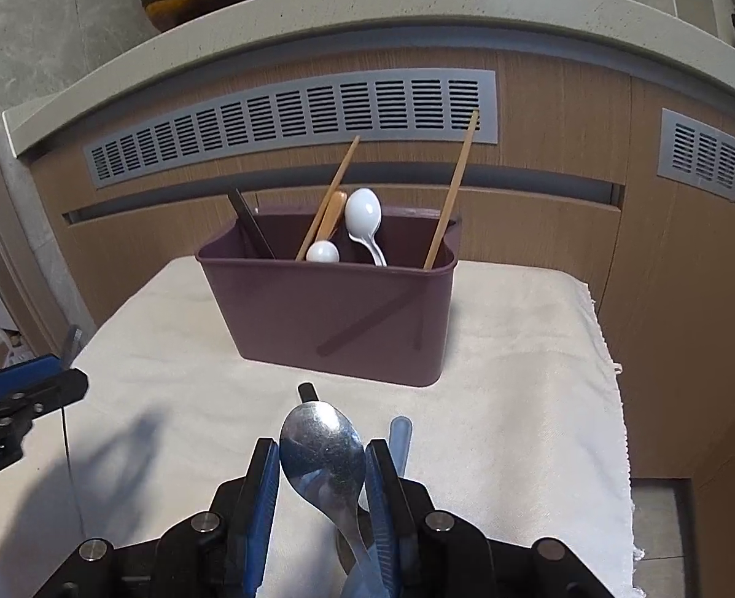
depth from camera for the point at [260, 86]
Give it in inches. ~14.8 in.
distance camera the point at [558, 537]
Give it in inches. ~6.4 in.
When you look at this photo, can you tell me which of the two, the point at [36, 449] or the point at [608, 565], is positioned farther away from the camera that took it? The point at [36, 449].
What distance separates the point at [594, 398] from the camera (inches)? ~9.6 in.
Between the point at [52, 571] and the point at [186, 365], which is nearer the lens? The point at [52, 571].
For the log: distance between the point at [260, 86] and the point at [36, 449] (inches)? ~17.6 in.
